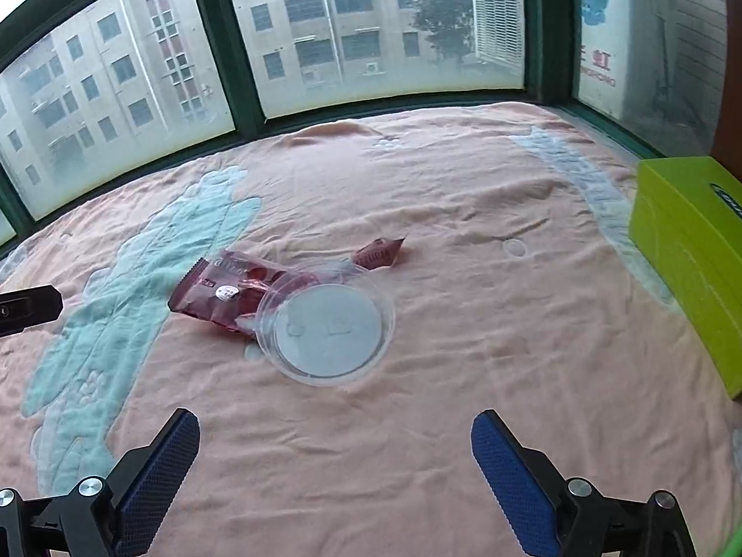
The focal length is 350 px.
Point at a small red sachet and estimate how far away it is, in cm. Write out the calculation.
Pixel: (378, 251)
Endpoints: (351, 259), (400, 249)
Span in pixels = √((400 - 351)² + (259 - 249)²) = 50 px
Real span ≈ 4.2 cm
Distance from the camera = focal length × real span / span in pixels = 350 × 4.2 / 50 = 29.4 cm
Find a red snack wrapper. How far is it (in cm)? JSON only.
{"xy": [223, 292], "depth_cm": 26.9}
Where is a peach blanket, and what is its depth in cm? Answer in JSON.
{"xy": [332, 488], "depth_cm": 18.0}
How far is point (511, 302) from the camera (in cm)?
24.1
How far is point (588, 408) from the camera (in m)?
0.174
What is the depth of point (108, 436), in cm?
22.4
